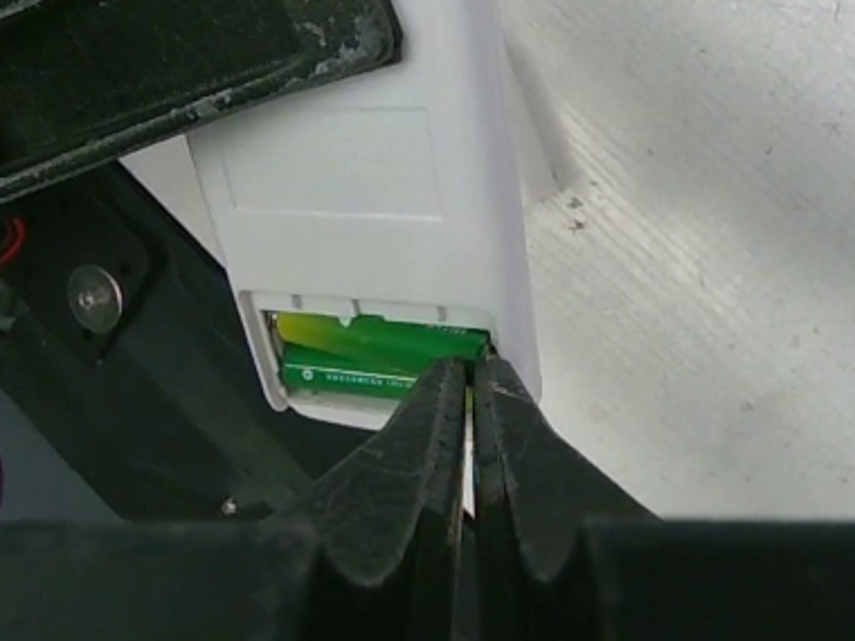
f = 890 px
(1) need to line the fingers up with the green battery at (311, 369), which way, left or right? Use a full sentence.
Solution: To center on the green battery at (311, 369), the arm must translate left.
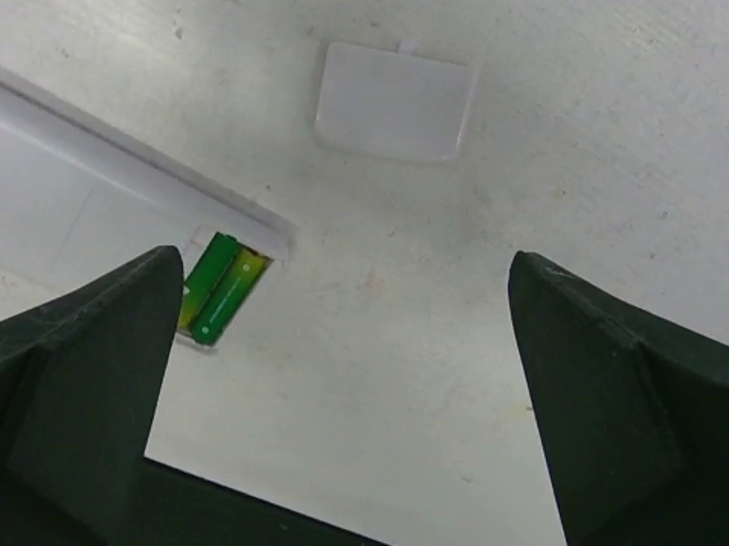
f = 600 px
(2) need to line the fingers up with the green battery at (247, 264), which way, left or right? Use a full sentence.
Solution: To center on the green battery at (247, 264), the arm must translate left.
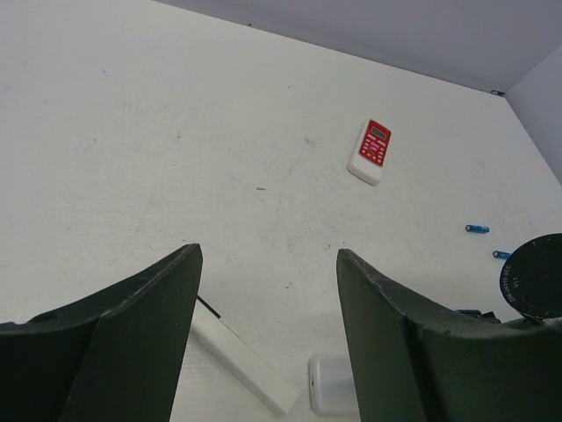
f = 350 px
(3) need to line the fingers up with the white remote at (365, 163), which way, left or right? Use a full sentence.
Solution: To center on the white remote at (365, 163), the arm must translate right.
